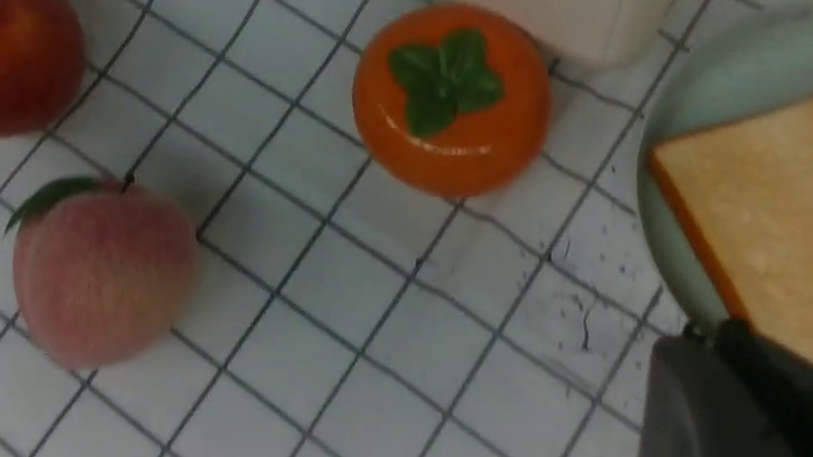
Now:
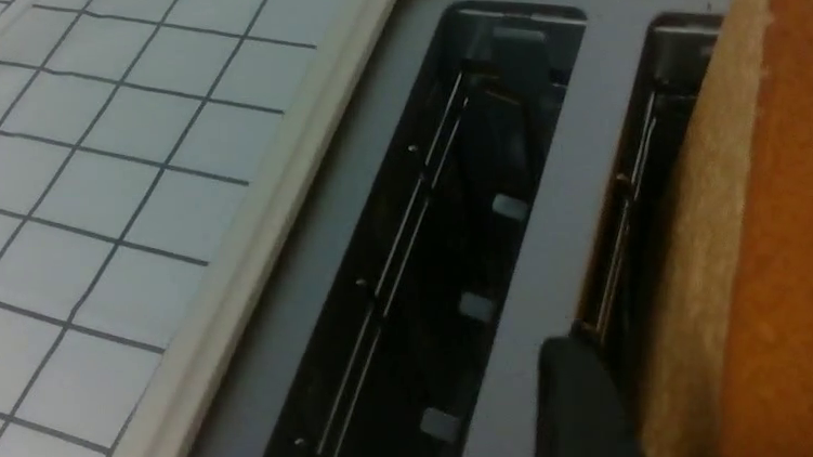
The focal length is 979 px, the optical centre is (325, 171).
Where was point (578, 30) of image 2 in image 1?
out of view
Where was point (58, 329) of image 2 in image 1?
out of view
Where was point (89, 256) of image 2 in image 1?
out of view
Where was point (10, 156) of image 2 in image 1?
out of view
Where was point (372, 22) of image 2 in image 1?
out of view
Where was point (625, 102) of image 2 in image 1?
out of view
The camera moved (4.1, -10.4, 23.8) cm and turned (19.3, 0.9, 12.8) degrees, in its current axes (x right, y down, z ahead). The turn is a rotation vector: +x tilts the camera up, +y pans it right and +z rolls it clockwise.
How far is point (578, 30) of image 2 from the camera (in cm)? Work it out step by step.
Match in image 1: out of view, so can't triangulate
Estimated depth ≈ 21.0 cm
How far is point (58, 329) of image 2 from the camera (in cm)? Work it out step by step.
Match in image 1: out of view, so can't triangulate
Estimated depth ≈ 39.4 cm
